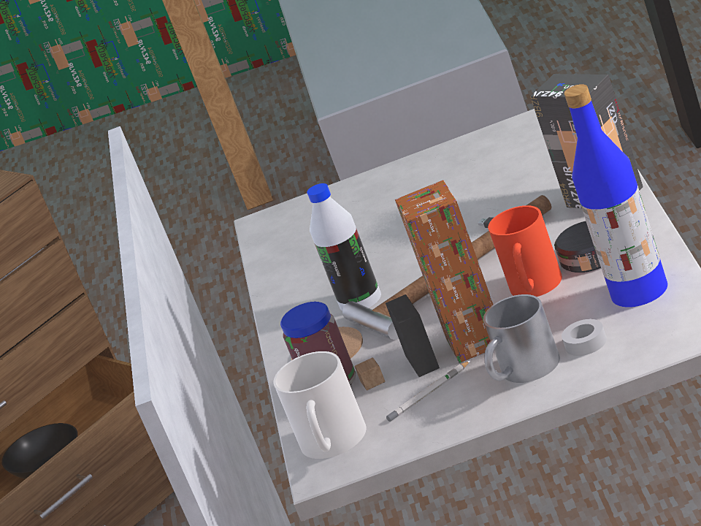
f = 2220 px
**Would you mind estimating how wide the roll of tape is? Reply in plain English.**
About 0.2 feet across.

**Would you mind estimating how wide the mug at pixel [320, 405] is? Reply in plain English.**
About 0.3 feet across.

**How far is the mug at pixel [320, 405] away from the box at pixel [448, 267]? Reply in plain English.**
Roughly 0.8 feet.

**Wider than 0.44 feet? I mean the box at pixel [448, 267].**
no

**What is the maximum extent of the box at pixel [448, 267]? Reply in plain English.**
around 0.8 feet

**The mug at pixel [320, 405] — depth? Reply in plain English.**
Roughly 9.0 feet.

